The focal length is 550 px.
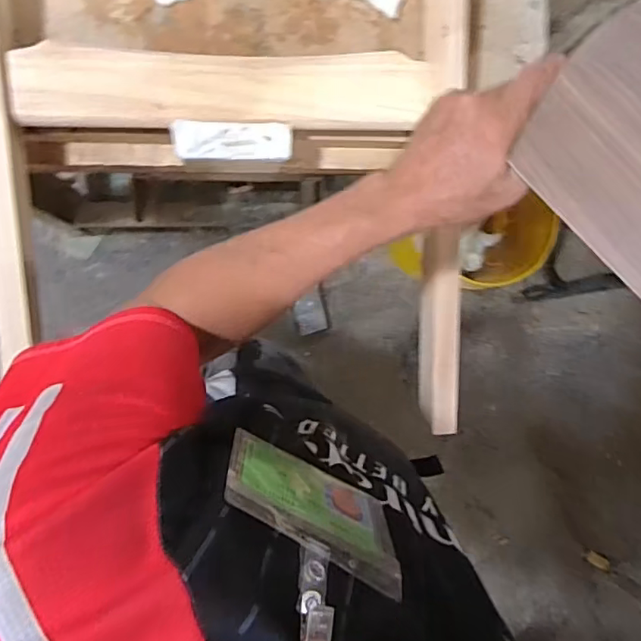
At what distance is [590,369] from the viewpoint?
1.664 meters

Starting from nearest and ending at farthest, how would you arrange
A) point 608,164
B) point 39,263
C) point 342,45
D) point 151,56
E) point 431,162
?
point 608,164 < point 431,162 < point 151,56 < point 342,45 < point 39,263

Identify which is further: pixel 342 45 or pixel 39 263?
pixel 39 263

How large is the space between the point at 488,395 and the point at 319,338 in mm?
502

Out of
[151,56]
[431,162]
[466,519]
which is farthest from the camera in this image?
[466,519]

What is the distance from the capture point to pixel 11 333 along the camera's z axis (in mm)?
559

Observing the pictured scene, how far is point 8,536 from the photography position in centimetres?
20.2

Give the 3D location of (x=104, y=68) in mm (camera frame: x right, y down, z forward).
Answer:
(-214, -251, 551)

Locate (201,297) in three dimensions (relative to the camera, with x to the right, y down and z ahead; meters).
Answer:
(-0.086, -0.017, 0.403)

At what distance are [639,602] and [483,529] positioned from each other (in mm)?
557

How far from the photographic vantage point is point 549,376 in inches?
66.84

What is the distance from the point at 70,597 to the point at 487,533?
61.28 inches

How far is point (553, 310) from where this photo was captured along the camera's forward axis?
1.635 m

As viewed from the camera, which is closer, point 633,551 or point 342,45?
point 342,45

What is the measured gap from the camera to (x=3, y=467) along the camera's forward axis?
237 mm

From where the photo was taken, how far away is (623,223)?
322 millimetres

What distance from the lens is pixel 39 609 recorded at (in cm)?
19.2

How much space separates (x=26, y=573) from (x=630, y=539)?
185.3cm

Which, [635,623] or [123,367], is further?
[635,623]

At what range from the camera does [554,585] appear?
5.282 ft

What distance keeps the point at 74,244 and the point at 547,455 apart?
1.446 m

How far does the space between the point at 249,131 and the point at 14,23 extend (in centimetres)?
27.1

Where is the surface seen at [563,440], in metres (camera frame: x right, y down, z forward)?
(0.702, 0.347, 1.600)
